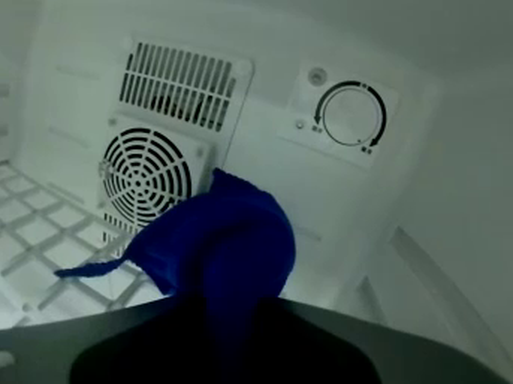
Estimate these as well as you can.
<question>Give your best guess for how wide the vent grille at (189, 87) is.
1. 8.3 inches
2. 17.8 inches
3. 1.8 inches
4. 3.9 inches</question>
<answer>3.</answer>
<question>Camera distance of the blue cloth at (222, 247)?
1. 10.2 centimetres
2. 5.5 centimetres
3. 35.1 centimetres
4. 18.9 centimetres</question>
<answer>1.</answer>
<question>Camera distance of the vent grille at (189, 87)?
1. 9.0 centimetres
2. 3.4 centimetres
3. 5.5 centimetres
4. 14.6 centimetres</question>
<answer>4.</answer>
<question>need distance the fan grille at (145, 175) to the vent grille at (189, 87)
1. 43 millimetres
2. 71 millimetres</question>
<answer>2.</answer>
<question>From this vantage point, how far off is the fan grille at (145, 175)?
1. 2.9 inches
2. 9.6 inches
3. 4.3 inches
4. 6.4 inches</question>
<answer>4.</answer>
